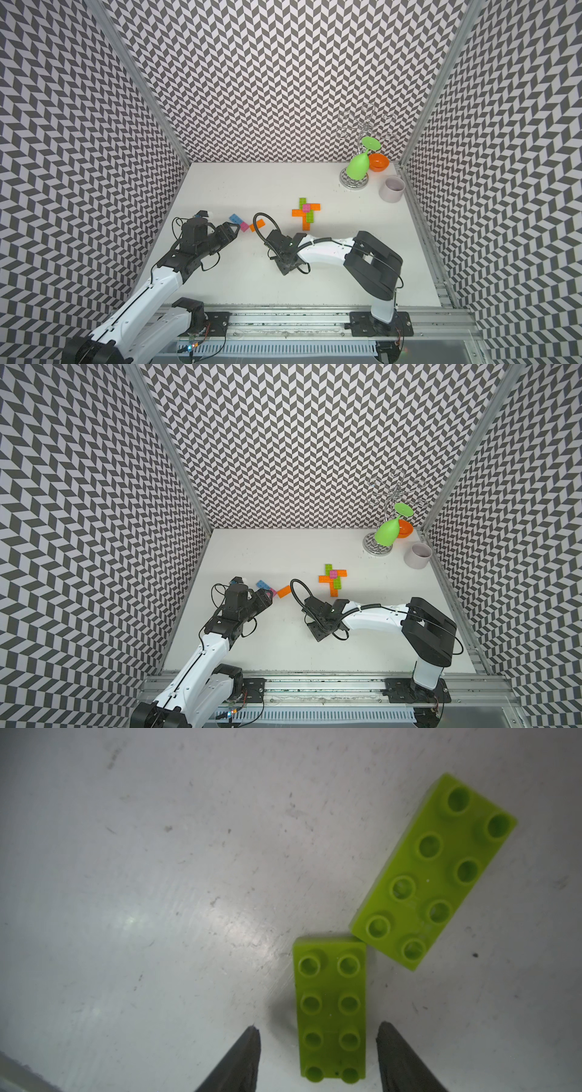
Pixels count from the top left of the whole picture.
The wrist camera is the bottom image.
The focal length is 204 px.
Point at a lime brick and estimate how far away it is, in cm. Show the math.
Pixel: (331, 1008)
Endpoints: (296, 1009), (365, 1009)
Size in the image = 365 - 296 = 69 px
Real size ≈ 2.9 cm
Distance from the camera = focal length · real size / size in the image = 204 · 2.9 / 69 = 8.6 cm
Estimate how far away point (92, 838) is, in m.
0.094
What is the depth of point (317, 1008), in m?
0.087
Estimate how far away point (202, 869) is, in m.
0.090
